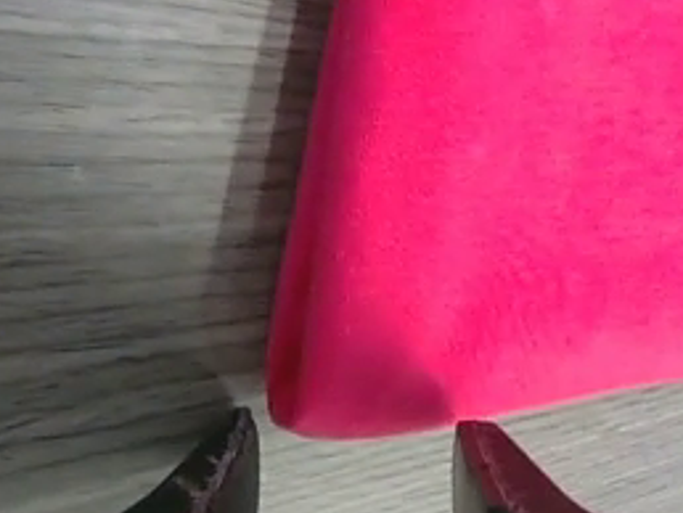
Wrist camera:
How much distance lies between the point at (176, 276) and the point at (125, 472), point to point? Use cm.
approx. 2.8 centimeters

How far is the point at (591, 263) to the point at (213, 186)? Use cm.
approx. 7.1 centimeters

Tell me: the point at (591, 263) or the point at (125, 472), which is nearer the camera?
the point at (125, 472)

what is distance of the point at (17, 506) to the camera
Use cm.
approx. 13.2 centimeters

Find the depth of the point at (213, 186). Use cm.
approx. 13.4 centimeters

Report the depth value at the point at (176, 276). Use cm.
approx. 13.5 centimeters

